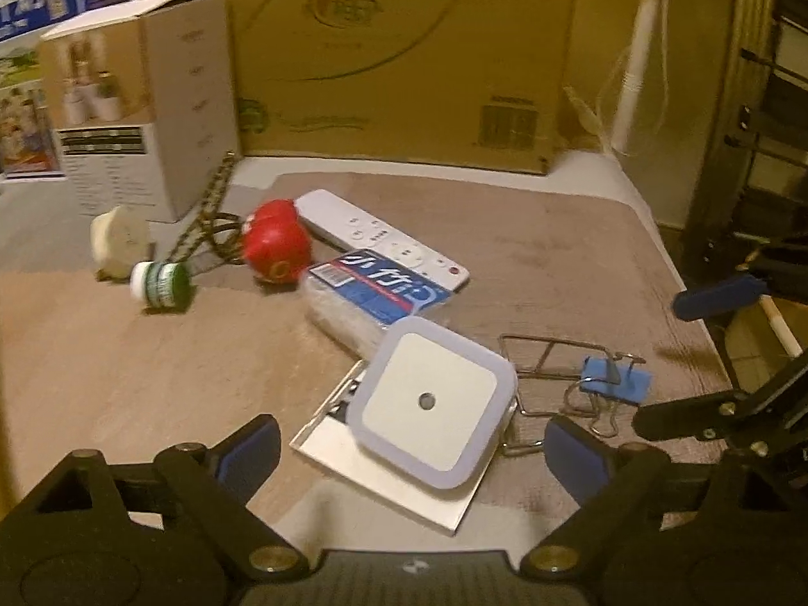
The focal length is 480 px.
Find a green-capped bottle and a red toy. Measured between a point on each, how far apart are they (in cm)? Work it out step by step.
Green-capped bottle: pixel (161, 282), depth ≈ 27.4 cm
Red toy: pixel (276, 248), depth ≈ 29.2 cm
Gap in the image plane ≈ 7.6 cm
Depth gap = 29.2 - 27.4 = 1.8 cm
Straight-line distance = √(gap in the image plane² + depth gap²) = √(7.6² + 1.8²) = 7.8 cm
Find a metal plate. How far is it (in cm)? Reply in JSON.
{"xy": [389, 476], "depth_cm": 21.5}
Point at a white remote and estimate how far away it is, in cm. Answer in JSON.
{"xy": [379, 236], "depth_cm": 33.8}
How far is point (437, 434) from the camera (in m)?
0.20
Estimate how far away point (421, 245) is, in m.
0.34
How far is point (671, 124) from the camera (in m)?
0.87
